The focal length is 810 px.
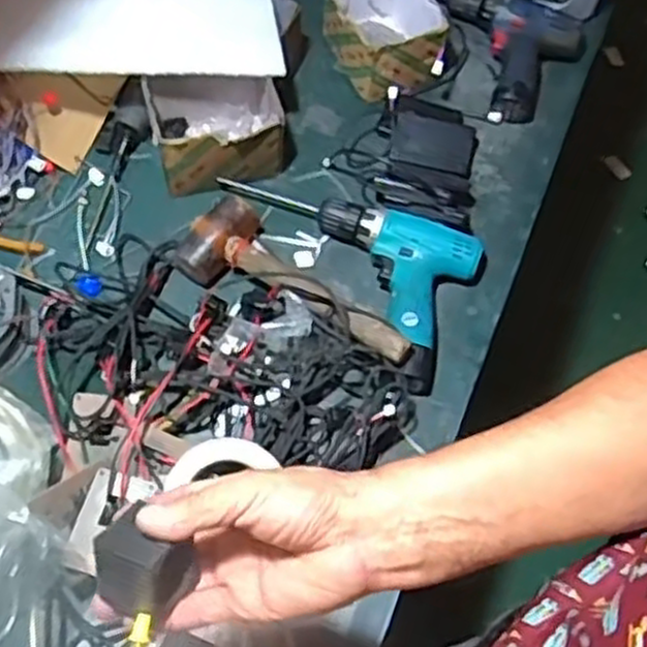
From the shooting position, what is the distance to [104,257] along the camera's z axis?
89.0cm

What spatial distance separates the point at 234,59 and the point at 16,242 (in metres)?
0.31

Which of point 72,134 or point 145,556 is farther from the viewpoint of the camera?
point 72,134

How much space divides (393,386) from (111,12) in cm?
51.8

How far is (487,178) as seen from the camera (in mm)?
983

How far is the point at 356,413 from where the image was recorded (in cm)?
79.9

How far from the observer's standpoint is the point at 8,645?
72.4cm

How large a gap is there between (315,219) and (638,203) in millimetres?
1232

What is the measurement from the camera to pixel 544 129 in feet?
3.34

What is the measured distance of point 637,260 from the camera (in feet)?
5.98

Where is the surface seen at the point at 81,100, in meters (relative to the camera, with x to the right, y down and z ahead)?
(-0.285, -0.265, 0.955)

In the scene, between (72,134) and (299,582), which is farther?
(72,134)

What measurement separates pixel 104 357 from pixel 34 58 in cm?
32.6

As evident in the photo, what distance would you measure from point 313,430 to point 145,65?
1.417ft

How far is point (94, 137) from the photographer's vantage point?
3.155ft

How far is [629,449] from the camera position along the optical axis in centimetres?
43.2

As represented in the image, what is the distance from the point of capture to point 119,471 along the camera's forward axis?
75.0 cm

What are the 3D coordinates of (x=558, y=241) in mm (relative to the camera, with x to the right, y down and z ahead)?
(542, -190, 1823)

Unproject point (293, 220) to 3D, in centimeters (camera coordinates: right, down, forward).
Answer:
(-3.4, -12.3, 94.8)

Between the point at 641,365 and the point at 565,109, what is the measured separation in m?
0.68

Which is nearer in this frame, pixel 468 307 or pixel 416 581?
pixel 416 581
